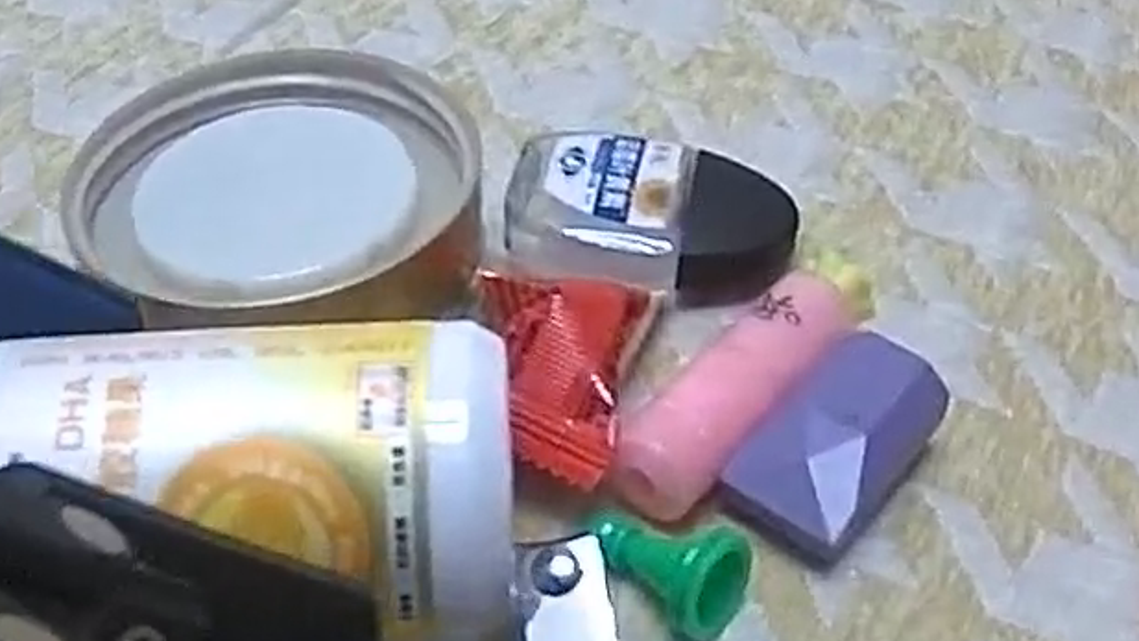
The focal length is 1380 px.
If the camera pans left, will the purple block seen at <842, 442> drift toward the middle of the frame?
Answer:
no
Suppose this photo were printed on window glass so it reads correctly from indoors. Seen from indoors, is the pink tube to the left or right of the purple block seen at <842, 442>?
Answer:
left
